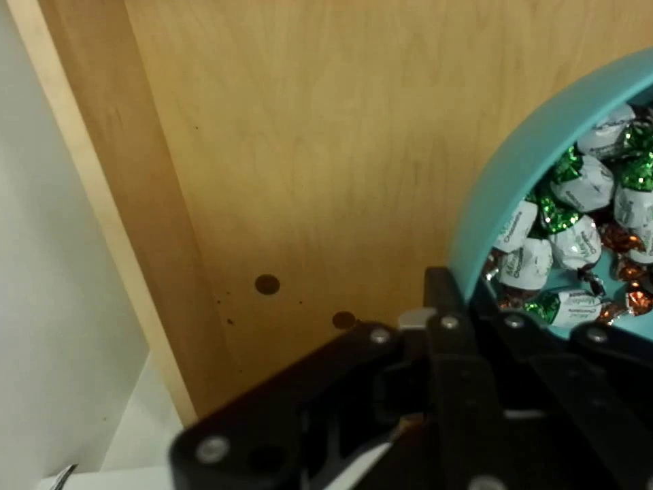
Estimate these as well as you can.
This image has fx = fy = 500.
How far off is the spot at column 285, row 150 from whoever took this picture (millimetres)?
I'd estimate 345 millimetres.
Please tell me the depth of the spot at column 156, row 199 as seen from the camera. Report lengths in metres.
Depth: 0.317 metres.
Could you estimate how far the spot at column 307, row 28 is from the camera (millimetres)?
Looks like 303 millimetres.
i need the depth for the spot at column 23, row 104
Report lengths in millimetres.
Roughly 317 millimetres from the viewpoint.
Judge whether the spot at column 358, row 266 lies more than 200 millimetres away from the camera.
Yes
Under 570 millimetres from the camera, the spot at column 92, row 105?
Yes
